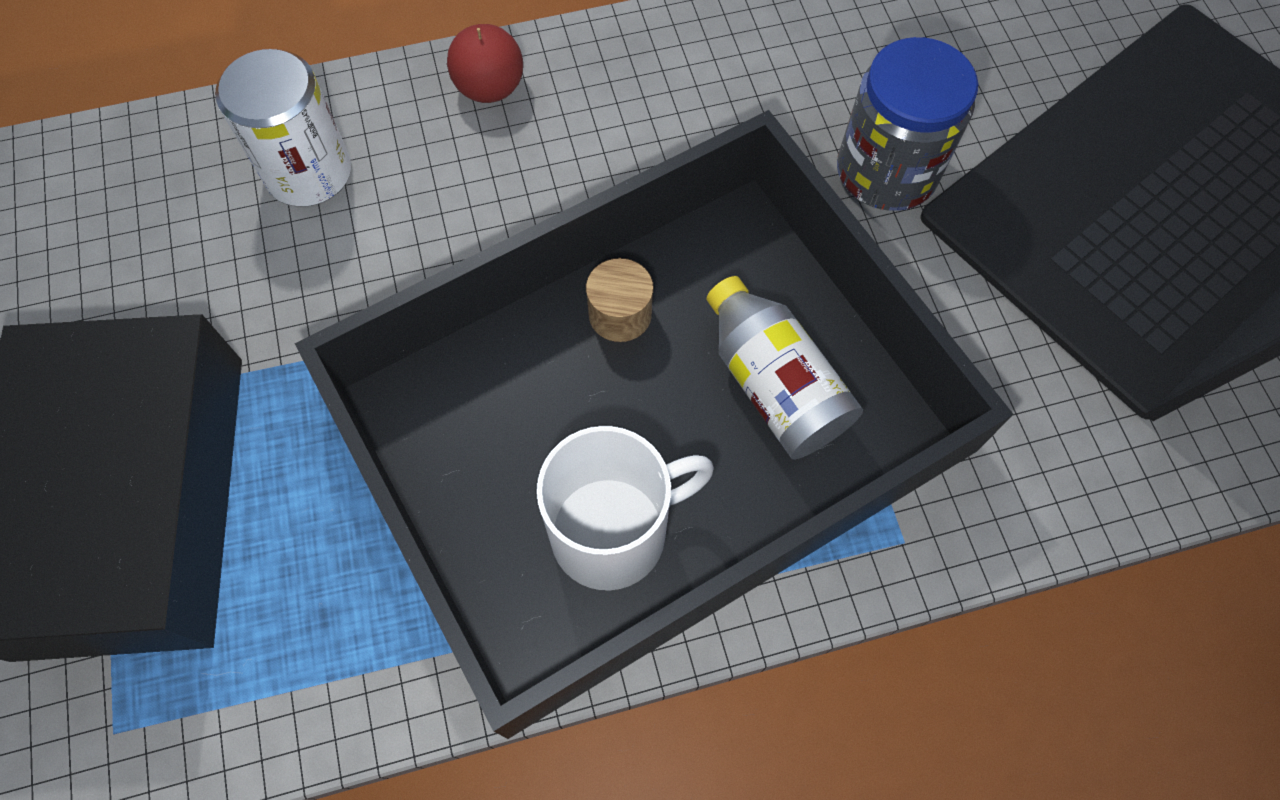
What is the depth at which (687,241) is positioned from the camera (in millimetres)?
794

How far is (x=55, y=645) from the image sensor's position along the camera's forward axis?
619mm

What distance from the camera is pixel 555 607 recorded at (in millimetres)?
677

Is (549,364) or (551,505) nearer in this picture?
(551,505)

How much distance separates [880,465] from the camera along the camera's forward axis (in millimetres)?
720

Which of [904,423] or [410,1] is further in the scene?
[410,1]

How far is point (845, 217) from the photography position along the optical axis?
0.720m

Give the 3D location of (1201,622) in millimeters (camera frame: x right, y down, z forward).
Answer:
(805, 319, 1384)

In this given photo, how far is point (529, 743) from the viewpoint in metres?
1.313

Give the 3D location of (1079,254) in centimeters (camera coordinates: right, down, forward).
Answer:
(35.6, -11.8, 78.2)

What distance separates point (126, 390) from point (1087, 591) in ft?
4.190

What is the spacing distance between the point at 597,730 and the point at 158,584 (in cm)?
82.6

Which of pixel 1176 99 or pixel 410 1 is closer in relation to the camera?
pixel 1176 99

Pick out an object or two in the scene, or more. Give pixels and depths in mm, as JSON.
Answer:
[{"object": "cylinder", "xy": [619, 299], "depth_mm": 725}, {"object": "box", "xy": [113, 485], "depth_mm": 632}]

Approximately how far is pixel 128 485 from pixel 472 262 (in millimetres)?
273

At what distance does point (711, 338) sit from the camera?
0.760 m

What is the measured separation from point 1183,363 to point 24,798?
0.878 m

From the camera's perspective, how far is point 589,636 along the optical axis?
0.670 meters
